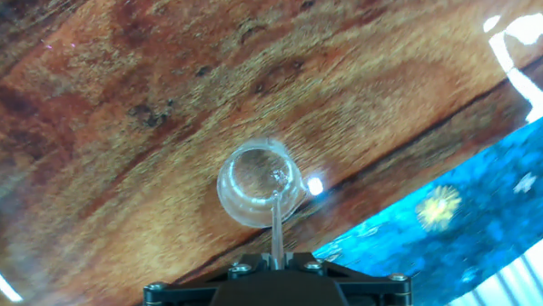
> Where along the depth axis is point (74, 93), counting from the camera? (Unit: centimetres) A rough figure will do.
Approximately 51 centimetres.
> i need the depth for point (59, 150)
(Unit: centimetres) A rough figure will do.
Looks like 52 centimetres.
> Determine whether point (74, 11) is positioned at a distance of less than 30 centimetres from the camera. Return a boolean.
false
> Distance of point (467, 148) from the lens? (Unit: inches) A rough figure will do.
That's 21 inches.
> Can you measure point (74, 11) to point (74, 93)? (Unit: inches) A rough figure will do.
About 4 inches, straight-line.
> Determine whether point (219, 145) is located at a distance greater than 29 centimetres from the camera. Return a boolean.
true
